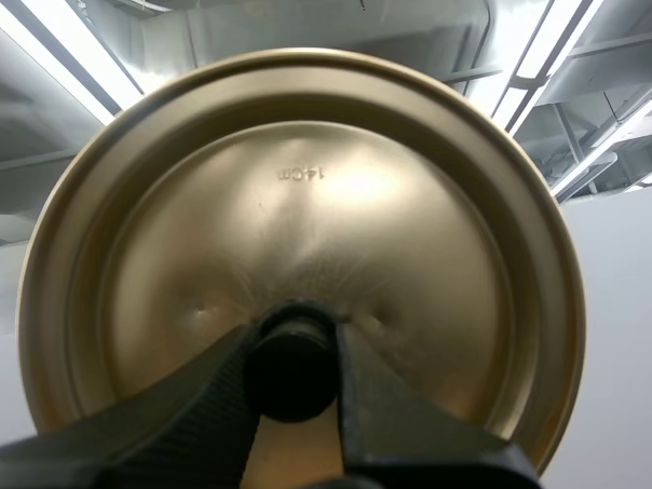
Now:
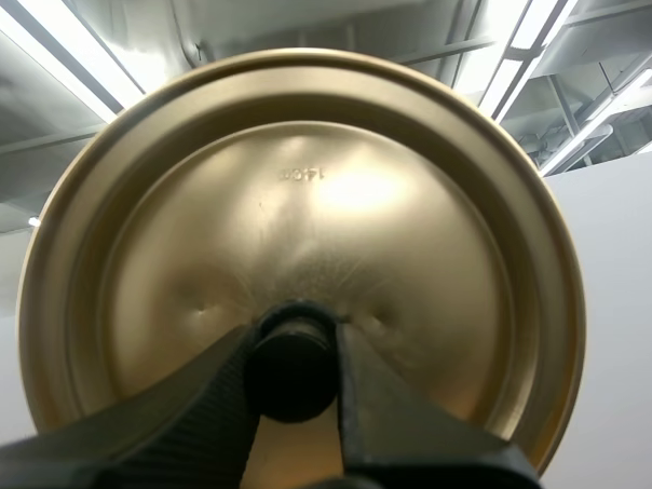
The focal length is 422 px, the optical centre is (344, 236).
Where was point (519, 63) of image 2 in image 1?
[525, 91]
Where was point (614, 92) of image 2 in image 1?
[619, 121]
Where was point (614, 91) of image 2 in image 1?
[619, 119]
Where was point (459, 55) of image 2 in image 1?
[465, 83]
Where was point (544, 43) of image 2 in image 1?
[549, 73]
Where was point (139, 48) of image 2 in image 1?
[155, 70]
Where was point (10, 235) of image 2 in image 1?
[18, 246]
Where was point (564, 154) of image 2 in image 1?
[568, 180]
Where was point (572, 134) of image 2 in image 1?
[577, 160]
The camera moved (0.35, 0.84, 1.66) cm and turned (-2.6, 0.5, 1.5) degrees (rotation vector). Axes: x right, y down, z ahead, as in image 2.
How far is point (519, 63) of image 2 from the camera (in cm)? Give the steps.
Match in image 1: (525, 91)
Lens distortion: small
With the camera's turn undone = (525, 91) rotated by (2.6, -0.5, -1.5) degrees = (520, 65)
Disparity in y = 65 - 63 = 2 px, too small to triangulate
Estimated depth ≈ 227.1 cm
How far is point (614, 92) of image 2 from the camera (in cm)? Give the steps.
Match in image 1: (619, 121)
Lens distortion: small
With the camera's turn undone = (619, 121) rotated by (2.6, -0.5, -1.5) degrees = (614, 94)
Disparity in y = 94 - 92 = 2 px, too small to triangulate
Estimated depth ≈ 374.7 cm
